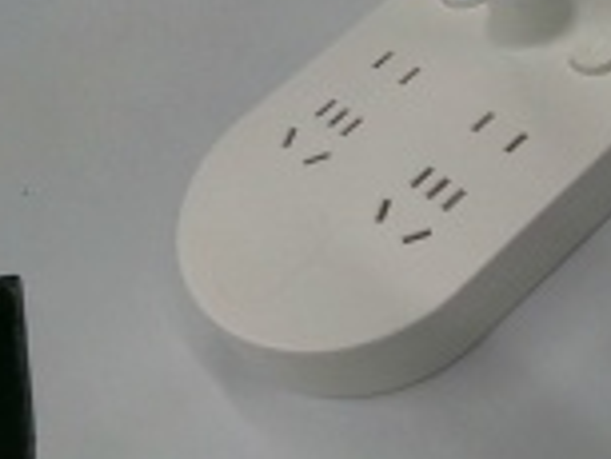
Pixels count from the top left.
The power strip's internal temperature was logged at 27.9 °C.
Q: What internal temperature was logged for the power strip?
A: It was logged at 27.9 °C.
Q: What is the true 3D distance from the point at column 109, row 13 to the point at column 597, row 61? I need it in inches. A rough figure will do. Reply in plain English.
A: I'd say 9 in.
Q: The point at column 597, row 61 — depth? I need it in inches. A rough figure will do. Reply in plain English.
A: 9 in or so.
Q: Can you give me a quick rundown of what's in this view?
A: A white power strip with a rounded end lies diagonally on a pale grey surface, with groups of dark socket slots on its top face. Some raised white parts are cut off at the top right, and a dark object pokes in at the lower left edge.
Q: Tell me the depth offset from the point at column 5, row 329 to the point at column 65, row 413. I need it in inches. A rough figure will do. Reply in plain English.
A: Around 7 in deeper.
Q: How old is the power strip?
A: Can't tell its age from a photo.
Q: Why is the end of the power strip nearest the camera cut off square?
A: It isn't square, that end is rounded.
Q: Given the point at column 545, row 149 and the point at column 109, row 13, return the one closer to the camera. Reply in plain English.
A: Should be the point at column 545, row 149.
